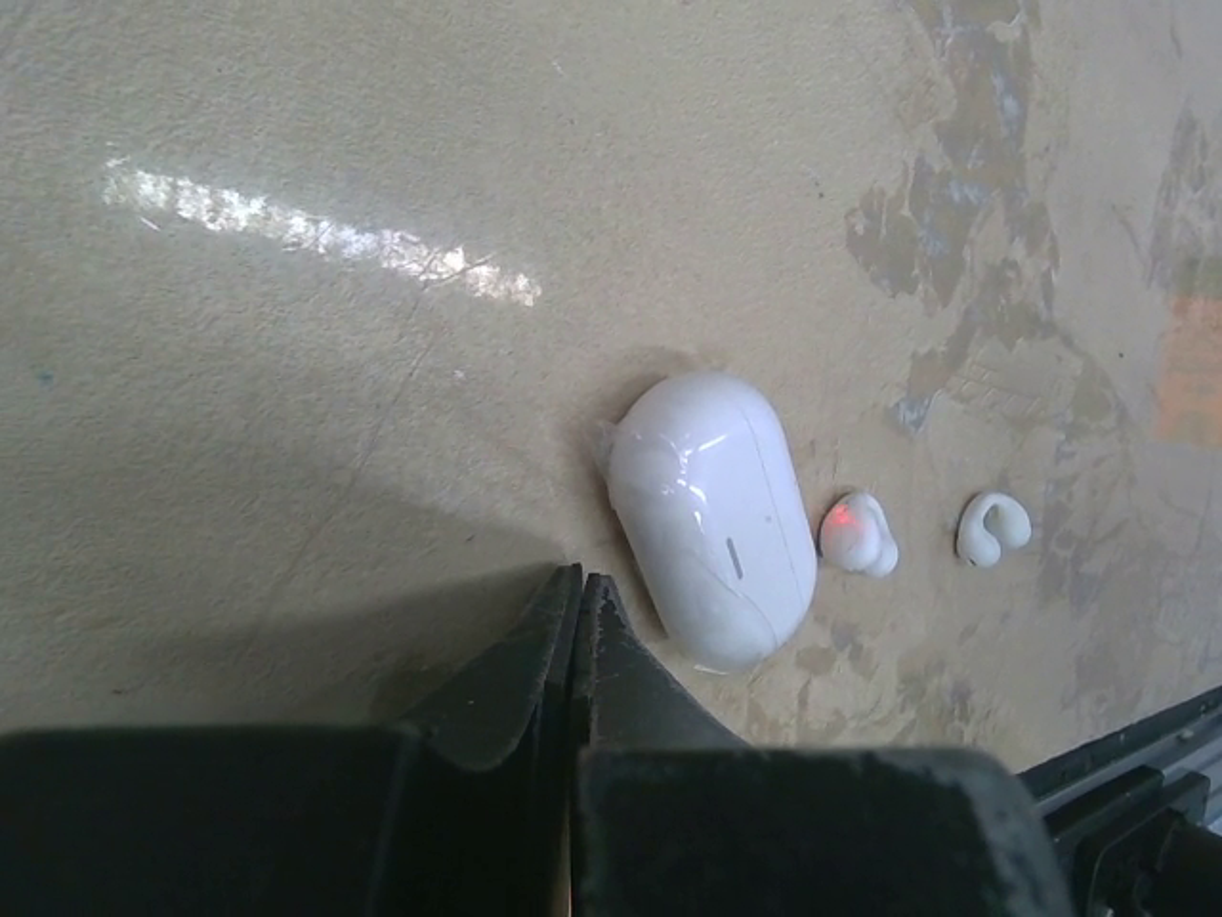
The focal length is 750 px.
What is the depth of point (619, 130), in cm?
14.3
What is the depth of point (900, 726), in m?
0.246
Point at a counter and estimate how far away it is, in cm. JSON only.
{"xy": [287, 383], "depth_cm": 11.3}
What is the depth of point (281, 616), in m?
0.118
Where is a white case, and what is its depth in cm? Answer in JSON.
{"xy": [711, 516], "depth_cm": 14.0}
